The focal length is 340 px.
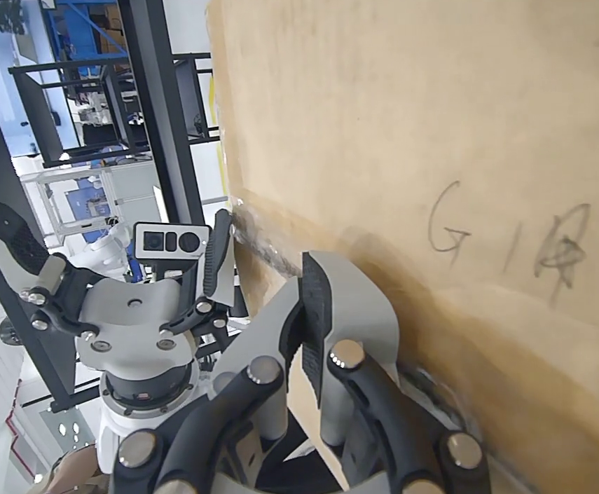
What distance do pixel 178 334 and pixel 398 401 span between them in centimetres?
18.0

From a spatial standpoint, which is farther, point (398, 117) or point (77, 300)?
point (77, 300)

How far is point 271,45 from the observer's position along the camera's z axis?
131mm

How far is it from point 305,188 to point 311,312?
0.056 metres

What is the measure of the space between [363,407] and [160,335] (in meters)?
0.179

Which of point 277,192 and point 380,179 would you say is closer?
point 380,179

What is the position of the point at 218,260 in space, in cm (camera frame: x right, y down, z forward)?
(-4.8, 1.0, 20.2)

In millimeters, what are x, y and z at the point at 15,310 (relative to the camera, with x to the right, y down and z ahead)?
(-469, 107, 561)

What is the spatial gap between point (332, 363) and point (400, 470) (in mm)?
26

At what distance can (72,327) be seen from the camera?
20.3 cm

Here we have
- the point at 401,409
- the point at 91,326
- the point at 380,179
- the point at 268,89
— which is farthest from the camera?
the point at 91,326

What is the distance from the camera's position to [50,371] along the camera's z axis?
0.623 m

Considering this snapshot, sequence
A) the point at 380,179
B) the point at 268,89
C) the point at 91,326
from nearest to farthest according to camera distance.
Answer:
the point at 380,179, the point at 268,89, the point at 91,326

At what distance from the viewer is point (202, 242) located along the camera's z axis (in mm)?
312

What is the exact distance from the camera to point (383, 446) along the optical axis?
6.8cm

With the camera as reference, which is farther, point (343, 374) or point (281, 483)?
point (281, 483)

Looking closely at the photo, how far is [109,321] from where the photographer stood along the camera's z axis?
0.212m

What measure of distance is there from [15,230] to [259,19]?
0.164 meters

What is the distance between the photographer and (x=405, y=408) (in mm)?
70

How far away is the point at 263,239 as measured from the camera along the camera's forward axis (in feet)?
0.627

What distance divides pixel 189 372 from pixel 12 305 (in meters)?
0.477

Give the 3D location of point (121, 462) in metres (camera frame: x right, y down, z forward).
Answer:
(-0.034, 0.041, 0.064)

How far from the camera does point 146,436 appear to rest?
0.222 ft
